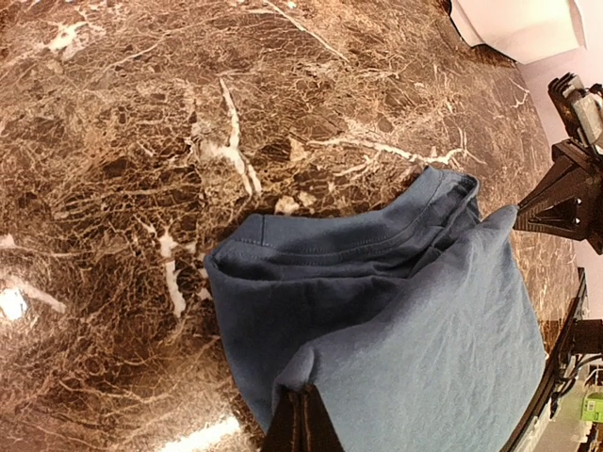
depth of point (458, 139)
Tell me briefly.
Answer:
Depth: 28 cm.
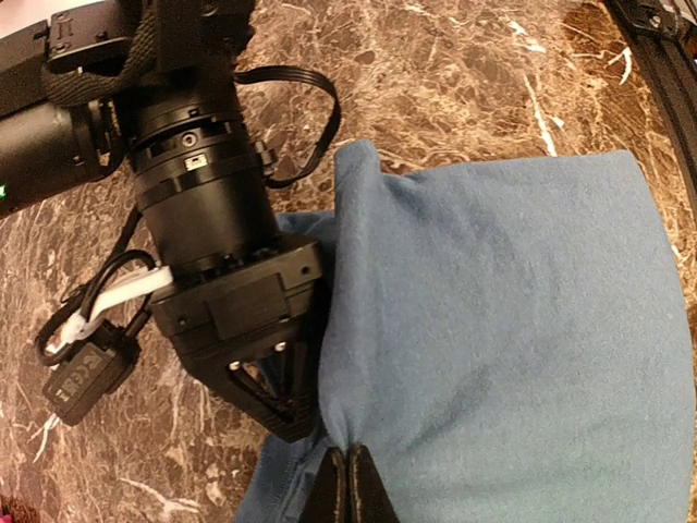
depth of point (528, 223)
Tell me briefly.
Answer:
Depth: 17 cm.
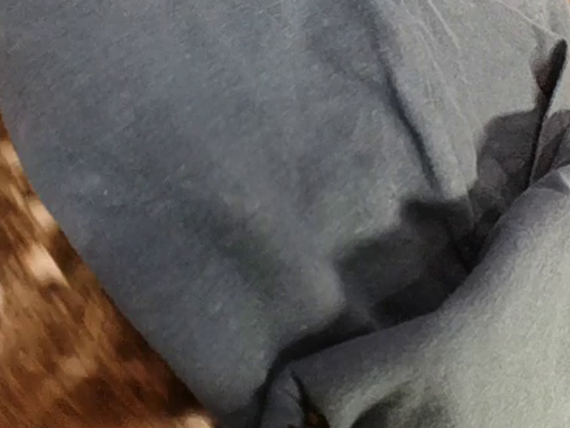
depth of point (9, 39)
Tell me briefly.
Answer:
Depth: 8 cm.
